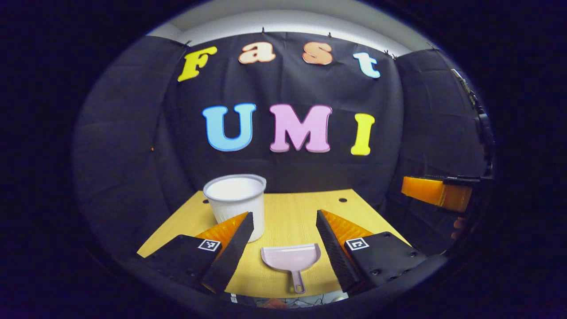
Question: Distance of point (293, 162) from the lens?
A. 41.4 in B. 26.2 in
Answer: B. 26.2 in

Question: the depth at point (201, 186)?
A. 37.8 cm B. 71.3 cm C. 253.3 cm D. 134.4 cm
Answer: B. 71.3 cm

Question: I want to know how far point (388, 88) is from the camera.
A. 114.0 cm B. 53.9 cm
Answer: B. 53.9 cm

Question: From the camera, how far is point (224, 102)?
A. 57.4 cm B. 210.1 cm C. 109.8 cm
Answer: A. 57.4 cm

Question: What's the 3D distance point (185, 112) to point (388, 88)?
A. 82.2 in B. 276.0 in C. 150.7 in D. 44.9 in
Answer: D. 44.9 in

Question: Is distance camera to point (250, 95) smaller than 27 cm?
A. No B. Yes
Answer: A. No

